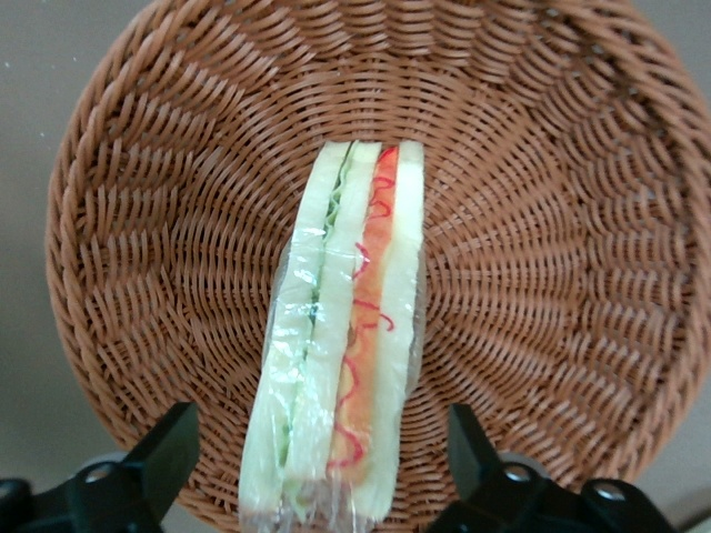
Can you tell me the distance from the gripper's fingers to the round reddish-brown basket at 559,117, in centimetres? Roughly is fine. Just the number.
17

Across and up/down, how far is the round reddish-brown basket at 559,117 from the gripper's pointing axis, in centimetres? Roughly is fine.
right by 11, then up by 12

